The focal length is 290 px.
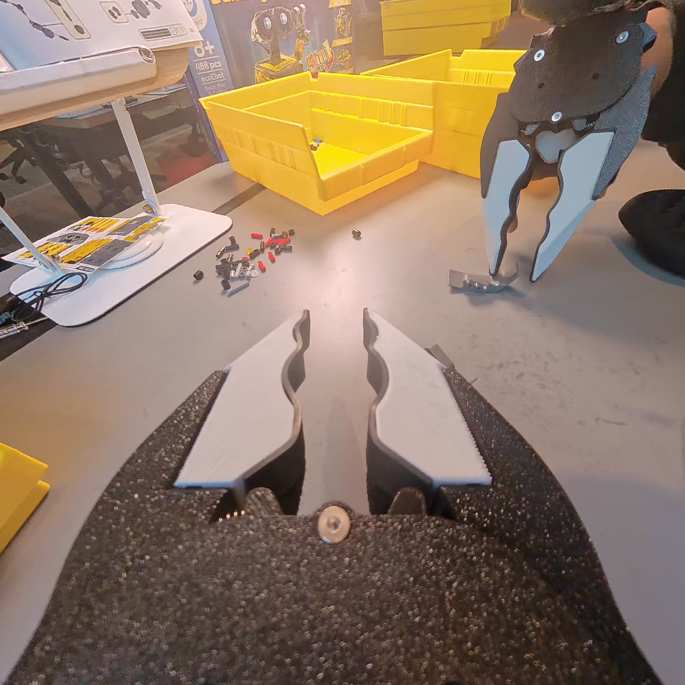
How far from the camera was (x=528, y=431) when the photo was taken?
0.583ft

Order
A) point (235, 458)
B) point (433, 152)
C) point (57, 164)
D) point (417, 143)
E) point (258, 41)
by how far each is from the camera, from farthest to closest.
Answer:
point (57, 164)
point (258, 41)
point (433, 152)
point (417, 143)
point (235, 458)

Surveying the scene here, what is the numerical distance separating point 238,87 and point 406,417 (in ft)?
2.130

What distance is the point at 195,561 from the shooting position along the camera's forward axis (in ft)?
0.155

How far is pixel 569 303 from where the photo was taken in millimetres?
242

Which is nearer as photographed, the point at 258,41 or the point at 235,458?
the point at 235,458

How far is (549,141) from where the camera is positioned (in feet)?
0.741

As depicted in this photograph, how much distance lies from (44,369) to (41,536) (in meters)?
0.148

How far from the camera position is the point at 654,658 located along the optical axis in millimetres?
115

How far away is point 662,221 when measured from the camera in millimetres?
268

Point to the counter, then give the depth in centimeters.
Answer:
[370,282], 28.5 centimeters

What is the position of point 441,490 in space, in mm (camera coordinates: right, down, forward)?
(21, 32, 62)

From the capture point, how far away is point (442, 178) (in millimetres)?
419

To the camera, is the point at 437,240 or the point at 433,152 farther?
the point at 433,152

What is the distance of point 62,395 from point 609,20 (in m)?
0.459

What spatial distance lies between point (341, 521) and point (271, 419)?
0.032 metres

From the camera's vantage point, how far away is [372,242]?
33.0cm

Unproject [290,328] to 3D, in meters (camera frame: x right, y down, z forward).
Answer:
(-0.021, -0.006, 0.118)
